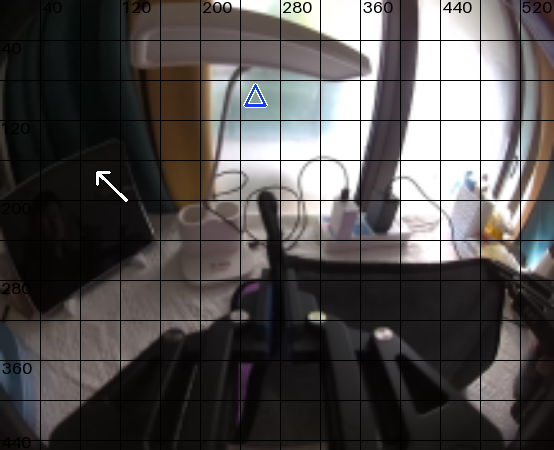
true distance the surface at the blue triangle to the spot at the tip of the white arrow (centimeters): 34
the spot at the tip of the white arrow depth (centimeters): 22
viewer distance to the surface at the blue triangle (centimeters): 39
